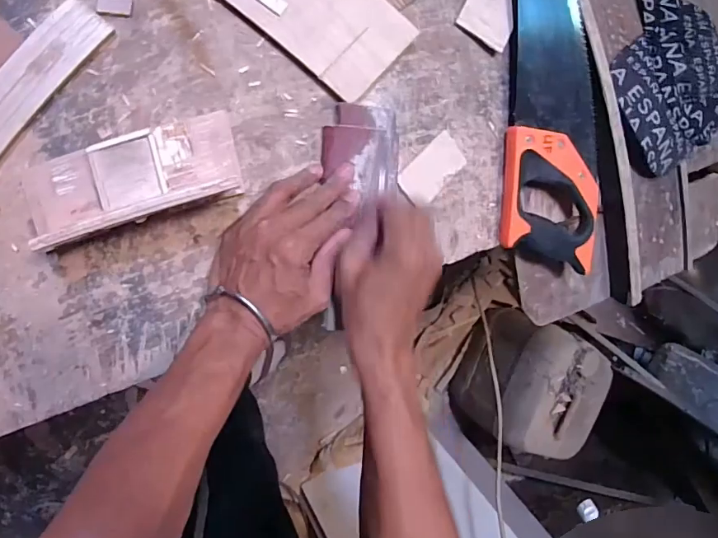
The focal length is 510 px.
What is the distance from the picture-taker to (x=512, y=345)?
111.6cm

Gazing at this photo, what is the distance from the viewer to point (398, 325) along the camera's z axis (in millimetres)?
385

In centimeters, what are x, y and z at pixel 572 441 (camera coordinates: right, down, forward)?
(52.5, 38.8, 108.5)

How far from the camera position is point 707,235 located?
0.641 metres

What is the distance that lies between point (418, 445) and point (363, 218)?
0.621ft

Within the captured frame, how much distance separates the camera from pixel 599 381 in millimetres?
1082

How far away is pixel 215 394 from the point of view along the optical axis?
0.327 meters

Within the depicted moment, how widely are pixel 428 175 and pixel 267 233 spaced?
17.2 cm

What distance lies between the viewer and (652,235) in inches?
22.95

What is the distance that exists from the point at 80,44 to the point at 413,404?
0.391m

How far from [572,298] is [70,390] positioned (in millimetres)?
555

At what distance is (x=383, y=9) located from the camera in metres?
0.413

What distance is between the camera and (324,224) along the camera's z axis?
0.403 m

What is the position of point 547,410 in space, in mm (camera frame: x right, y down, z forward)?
(434, 302, 1058)

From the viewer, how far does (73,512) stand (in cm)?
21.4

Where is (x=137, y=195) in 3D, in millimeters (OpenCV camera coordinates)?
(-166, -60, 358)
